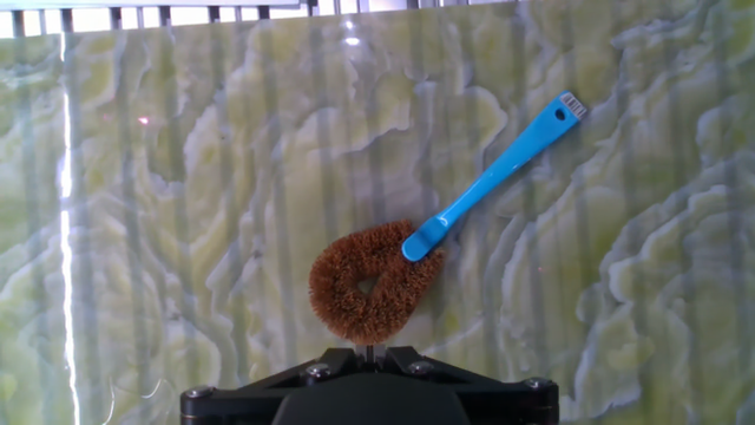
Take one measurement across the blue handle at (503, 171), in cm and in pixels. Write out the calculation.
True span ≈ 13.9 cm
Endpoints: (448, 226), (576, 100)
Apparent span = √((576 - 448)² + (226 - 100)²) = 180 px
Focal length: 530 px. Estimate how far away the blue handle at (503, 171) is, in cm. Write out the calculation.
Depth = focal length · true span / apparent span = 530 · 13.9 / 180 = 40.9 cm
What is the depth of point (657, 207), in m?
0.426
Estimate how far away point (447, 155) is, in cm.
42.8
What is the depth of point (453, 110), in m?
0.428
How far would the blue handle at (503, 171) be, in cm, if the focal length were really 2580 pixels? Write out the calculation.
Depth = focal length · true span / apparent span = 2580 · 13.9 / 180 = 199.2 cm
